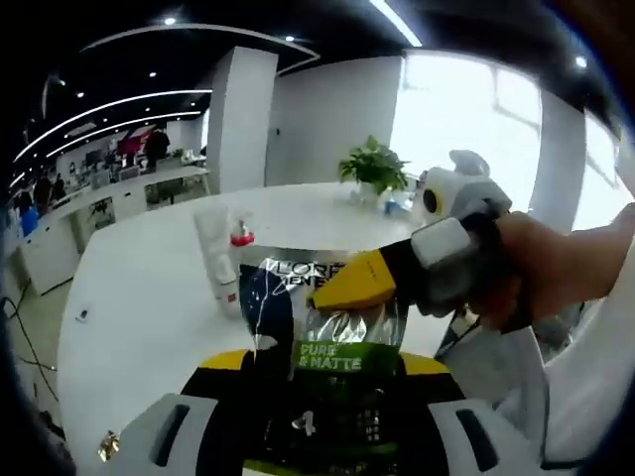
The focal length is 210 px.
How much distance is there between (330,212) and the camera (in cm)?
89.8

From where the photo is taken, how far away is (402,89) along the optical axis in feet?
5.578

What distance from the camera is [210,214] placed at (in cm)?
26.0

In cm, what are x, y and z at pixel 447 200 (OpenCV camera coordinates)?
(9.6, -4.5, 13.9)

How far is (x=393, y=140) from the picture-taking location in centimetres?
204.6

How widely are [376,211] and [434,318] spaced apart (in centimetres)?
71.7

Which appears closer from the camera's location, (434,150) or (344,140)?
(434,150)

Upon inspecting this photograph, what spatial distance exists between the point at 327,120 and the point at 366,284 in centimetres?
299.4

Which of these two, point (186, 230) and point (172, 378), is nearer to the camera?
point (172, 378)

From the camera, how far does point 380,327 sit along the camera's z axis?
0.353ft

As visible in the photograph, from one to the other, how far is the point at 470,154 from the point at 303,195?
3.438ft

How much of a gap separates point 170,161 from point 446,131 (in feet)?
12.198

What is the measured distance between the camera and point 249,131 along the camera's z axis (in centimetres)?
222.0

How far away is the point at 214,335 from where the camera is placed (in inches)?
11.41

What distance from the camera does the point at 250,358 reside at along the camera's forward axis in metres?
0.100

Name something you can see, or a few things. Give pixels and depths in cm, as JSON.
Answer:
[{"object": "white desk", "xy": [149, 297], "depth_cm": 31.8}]

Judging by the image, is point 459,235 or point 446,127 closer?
point 459,235

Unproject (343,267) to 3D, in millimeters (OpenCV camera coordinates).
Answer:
(11, 5, 122)
